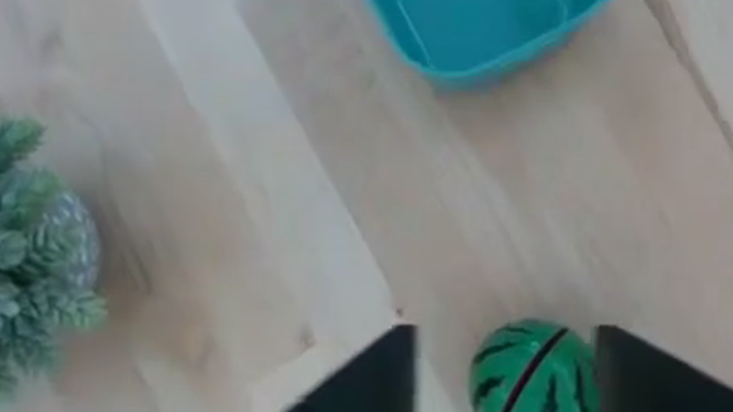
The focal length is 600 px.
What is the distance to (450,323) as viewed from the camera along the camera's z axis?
0.30 meters

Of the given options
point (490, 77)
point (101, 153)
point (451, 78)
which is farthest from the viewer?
point (101, 153)

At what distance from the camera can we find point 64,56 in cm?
35.4

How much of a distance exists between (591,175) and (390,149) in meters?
0.10

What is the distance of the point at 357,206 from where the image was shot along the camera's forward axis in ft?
1.02

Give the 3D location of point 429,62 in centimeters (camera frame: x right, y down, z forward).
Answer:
(3.3, -7.2, 30.9)

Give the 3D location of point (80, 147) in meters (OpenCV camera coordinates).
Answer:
(-0.150, -0.030, 0.347)

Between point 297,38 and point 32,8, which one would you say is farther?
point 32,8

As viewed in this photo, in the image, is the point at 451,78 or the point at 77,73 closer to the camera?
the point at 451,78

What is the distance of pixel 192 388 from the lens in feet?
1.05

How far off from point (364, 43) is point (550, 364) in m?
0.19

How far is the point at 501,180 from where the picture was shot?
29.8 cm

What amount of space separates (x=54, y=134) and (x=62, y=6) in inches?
2.74

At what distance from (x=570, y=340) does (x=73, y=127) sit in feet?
0.92

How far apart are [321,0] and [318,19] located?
0.01 meters

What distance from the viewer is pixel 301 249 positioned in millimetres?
315

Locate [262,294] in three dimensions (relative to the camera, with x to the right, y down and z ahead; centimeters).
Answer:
(-5.2, 4.6, 31.7)

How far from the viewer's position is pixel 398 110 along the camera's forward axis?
31.3cm

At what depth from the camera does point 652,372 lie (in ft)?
0.26

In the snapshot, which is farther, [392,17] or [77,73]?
[77,73]

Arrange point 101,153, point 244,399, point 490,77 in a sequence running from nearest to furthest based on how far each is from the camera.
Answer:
point 490,77
point 244,399
point 101,153

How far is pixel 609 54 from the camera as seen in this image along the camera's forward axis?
294 millimetres
